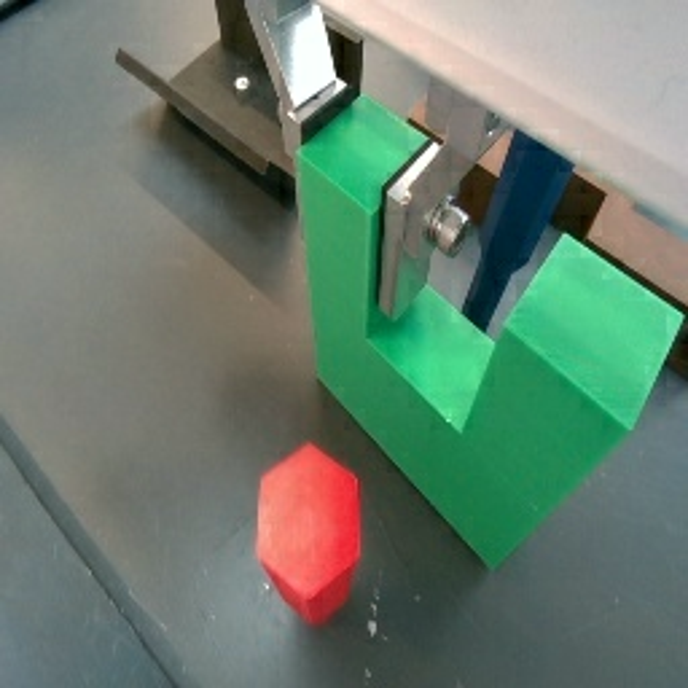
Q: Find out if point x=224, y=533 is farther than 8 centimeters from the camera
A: yep
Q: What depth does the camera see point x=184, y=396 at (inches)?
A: approximately 7.9 inches
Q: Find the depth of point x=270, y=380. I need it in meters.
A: approximately 0.205 meters
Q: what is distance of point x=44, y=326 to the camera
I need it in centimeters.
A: approximately 21.4 centimeters
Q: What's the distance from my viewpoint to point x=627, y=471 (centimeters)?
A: approximately 19.0 centimeters
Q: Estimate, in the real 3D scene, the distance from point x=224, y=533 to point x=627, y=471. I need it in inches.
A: approximately 7.2 inches
